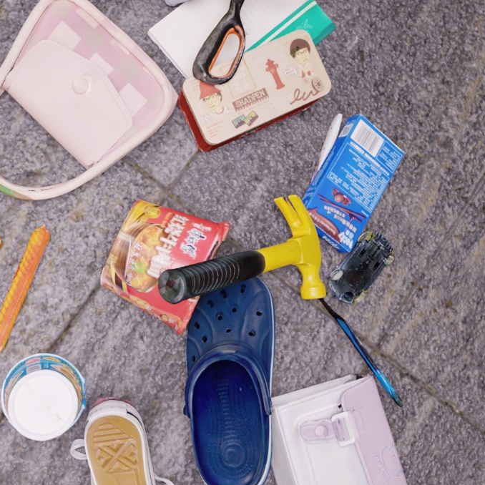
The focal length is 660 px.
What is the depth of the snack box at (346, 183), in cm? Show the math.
Endpoints: (378, 129), (320, 236)
True span: about 15.5 cm
Span in the image = sqrt((378 - 320)^2 + (236 - 129)^2) = 122 px
Depth = focal length * true span / span in the image = 660 * 15.5 / 122 = 83.9 cm
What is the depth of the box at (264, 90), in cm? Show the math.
Endpoints: (187, 121), (321, 60)
True span: about 18.0 cm
Span in the image = sqrt((321 - 187)^2 + (121 - 60)^2) = 147 px
Depth = focal length * true span / span in the image = 660 * 18.0 / 147 = 80.8 cm
